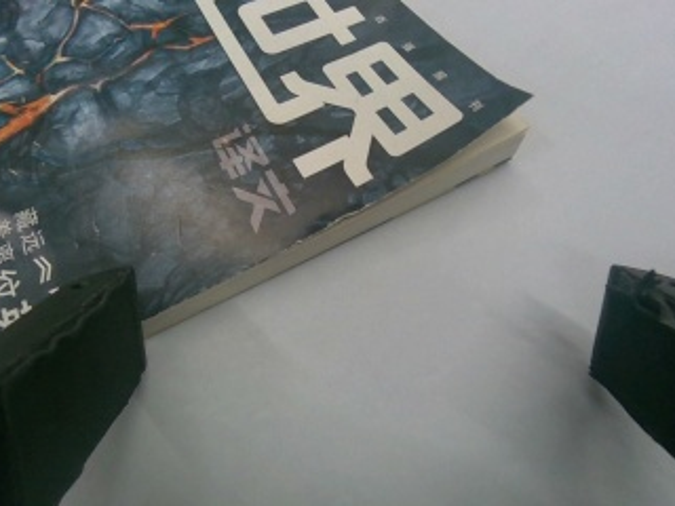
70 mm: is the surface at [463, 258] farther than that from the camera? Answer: Yep
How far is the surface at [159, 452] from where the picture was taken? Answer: By my estimate, the surface at [159, 452] is 95 mm from the camera.
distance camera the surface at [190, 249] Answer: Seen from the camera, the surface at [190, 249] lies at a depth of 109 mm.
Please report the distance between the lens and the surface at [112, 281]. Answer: The surface at [112, 281] is at a depth of 79 mm.
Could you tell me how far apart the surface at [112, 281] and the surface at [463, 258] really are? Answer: Taking depth into account, the surface at [112, 281] and the surface at [463, 258] are 78 mm apart.
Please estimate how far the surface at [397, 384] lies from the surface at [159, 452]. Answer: The surface at [159, 452] lies at a distance from the surface at [397, 384] of about 52 mm.
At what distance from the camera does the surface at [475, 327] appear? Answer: The surface at [475, 327] sits 105 mm from the camera.
